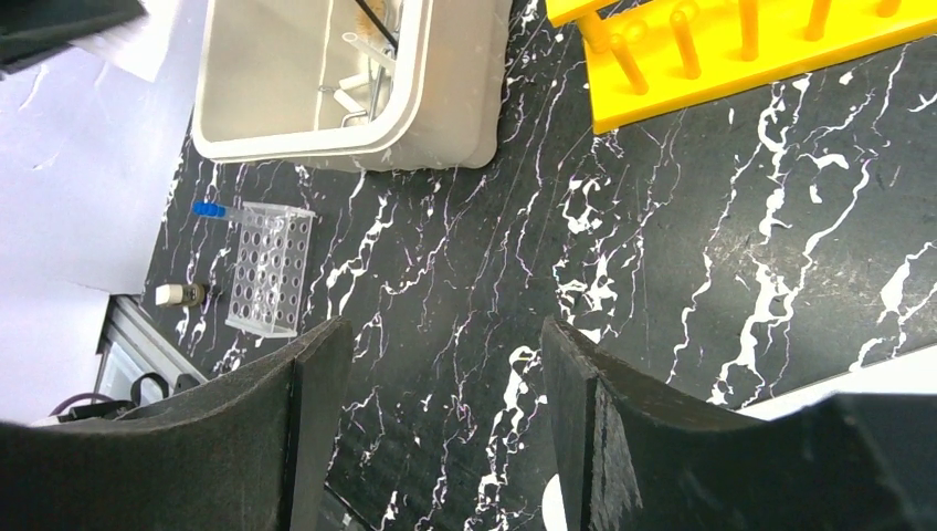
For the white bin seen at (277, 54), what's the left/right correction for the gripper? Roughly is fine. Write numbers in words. one hundred fifty-two millimetres left
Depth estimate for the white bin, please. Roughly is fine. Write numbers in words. four hundred seven millimetres
